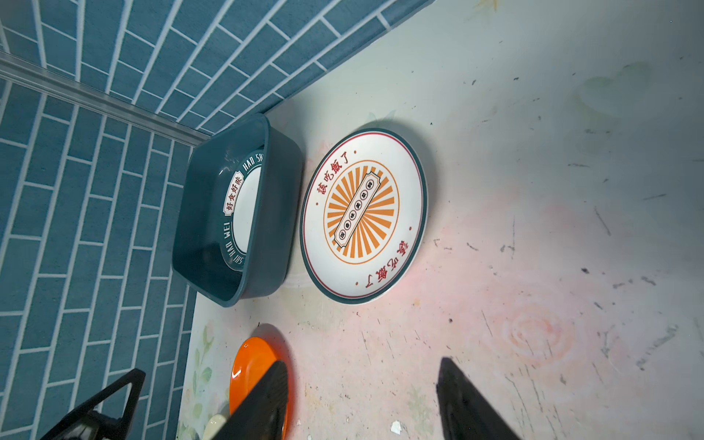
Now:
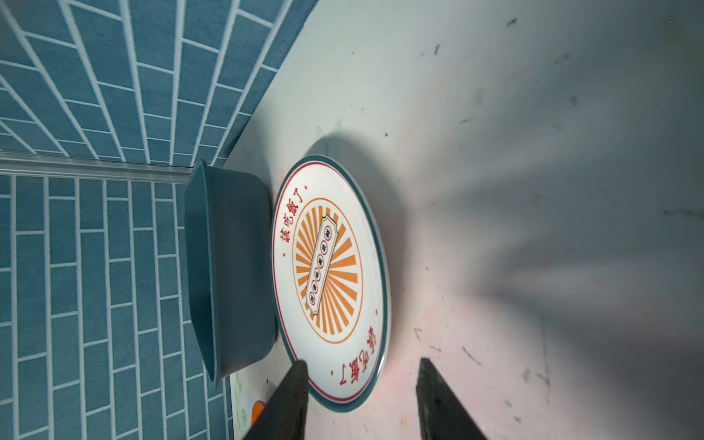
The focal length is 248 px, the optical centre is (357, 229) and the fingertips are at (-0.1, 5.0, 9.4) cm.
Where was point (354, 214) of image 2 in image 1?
[401, 169]
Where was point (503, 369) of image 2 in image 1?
[490, 248]
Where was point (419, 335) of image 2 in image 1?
[437, 243]
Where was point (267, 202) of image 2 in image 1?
[301, 166]
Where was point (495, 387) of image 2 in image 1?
[484, 260]
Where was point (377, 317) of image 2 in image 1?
[410, 231]
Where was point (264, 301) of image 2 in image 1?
[282, 246]
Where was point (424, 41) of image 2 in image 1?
[466, 76]
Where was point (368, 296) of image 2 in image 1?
[403, 220]
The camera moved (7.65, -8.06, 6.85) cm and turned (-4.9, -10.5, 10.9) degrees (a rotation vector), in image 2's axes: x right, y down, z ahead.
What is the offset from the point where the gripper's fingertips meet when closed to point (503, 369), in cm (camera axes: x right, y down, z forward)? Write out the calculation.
Same point in image 1: (490, 248)
Lens distortion: small
With the camera's turn undone = (490, 248) rotated by (4.9, 10.5, -10.9) degrees = (555, 194)
Disparity in y = 194 - 369 = -175 px
Pixels from centre = 194 - 229 = -35 px
Depth = (focal length * move down - pixels from centre * move ahead) / disparity = (248 * (-8.06) - (-35) * 6.85) / (-175) = (-1998.88 - (-239.75)) / (-175) = -1759.13 / (-175) = 10.1 cm
Right of the camera ≈ 5.9 cm
Down from the camera ≈ 5.3 cm
Offset = (right, down, depth) - fingertips = (5.9, 5.3, 10.1) - (-0.1, 5.0, 9.4) = (6.0, 0.3, 0.7) cm
Would the fingertips close on that exact spot? no
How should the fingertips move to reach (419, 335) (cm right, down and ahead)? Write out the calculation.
Same point in image 1: (437, 243)
Lens distortion: small
With the camera's turn undone = (437, 243) rotated by (4.9, 10.5, -10.9) degrees = (490, 201)
Disparity in y = 201 - 335 = -134 px
Pixels from centre = 201 - 229 = -28 px
Depth = (focal length * move down - pixels from centre * move ahead) / disparity = (248 * (-8.06) - (-28) * 6.85) / (-134) = (-1998.88 - (-191.8)) / (-134) = -1807.08 / (-134) = 13.5 cm
Right of the camera ≈ 3.3 cm
Down from the camera ≈ 5.4 cm
Offset = (right, down, depth) - fingertips = (3.3, 5.4, 13.5) - (-0.1, 5.0, 9.4) = (3.4, 0.4, 4.1) cm
Would the fingertips close on that exact spot? no
